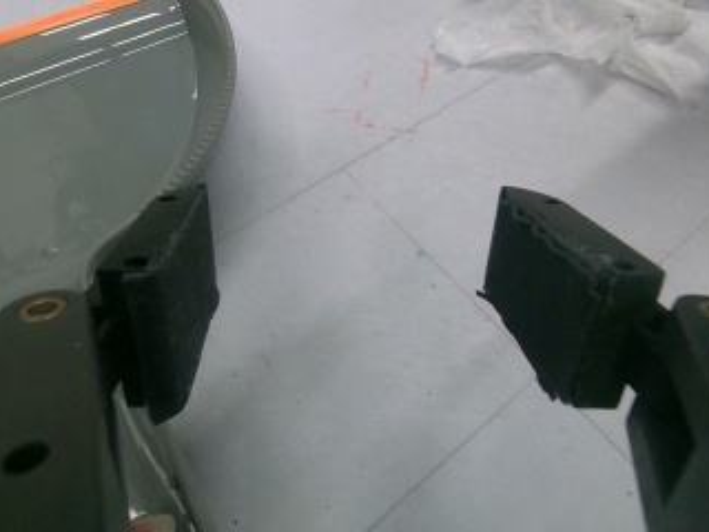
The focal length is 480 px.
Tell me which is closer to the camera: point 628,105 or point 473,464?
point 473,464

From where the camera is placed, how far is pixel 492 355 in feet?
0.459

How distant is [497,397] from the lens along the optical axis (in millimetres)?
134

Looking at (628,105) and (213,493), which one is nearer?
(213,493)

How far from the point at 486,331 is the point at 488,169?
0.062 m

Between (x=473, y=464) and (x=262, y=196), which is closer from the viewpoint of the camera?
(x=473, y=464)

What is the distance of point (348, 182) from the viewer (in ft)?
0.546

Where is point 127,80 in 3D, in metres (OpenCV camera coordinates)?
(-0.089, -0.072, 0.181)

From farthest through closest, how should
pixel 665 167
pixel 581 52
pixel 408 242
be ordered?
pixel 581 52, pixel 665 167, pixel 408 242

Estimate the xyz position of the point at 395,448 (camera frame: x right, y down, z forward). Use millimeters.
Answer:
(10, 47, 125)

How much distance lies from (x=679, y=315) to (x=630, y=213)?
0.111 metres

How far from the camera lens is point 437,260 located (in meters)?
0.154

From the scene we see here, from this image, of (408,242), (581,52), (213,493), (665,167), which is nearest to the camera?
(213,493)

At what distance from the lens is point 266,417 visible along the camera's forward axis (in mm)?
125

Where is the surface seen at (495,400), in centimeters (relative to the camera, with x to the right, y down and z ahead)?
(3.8, 3.7, 13.4)

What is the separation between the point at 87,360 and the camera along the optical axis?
0.063 meters

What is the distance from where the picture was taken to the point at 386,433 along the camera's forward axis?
0.416 feet

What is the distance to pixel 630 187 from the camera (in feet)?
0.571

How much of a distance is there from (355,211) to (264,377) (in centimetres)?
6.3

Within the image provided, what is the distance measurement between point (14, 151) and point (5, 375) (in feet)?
0.455

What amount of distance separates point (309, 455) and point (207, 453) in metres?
0.026

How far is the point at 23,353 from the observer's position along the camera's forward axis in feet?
0.206
